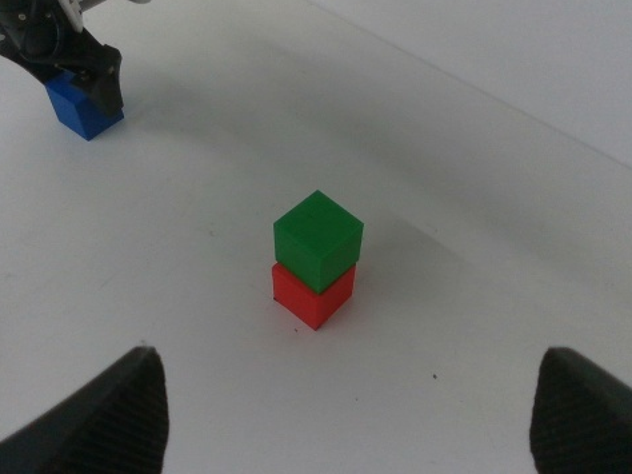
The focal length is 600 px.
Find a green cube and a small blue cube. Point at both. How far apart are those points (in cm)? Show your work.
Green cube: at (319, 231), depth ≈ 45.2 cm
Small blue cube: at (82, 118), depth ≈ 61.3 cm
Offset in the image plane ≈ 26.5 cm
Depth offset = 61.3 - 45.2 = 16.1 cm
Straight-line distance = √(offset in the image plane² + depth offset²) = √(26.5² + 16.1²) = 31.0 cm
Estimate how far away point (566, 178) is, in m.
0.64
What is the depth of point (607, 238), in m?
0.60
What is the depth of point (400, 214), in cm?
60.2
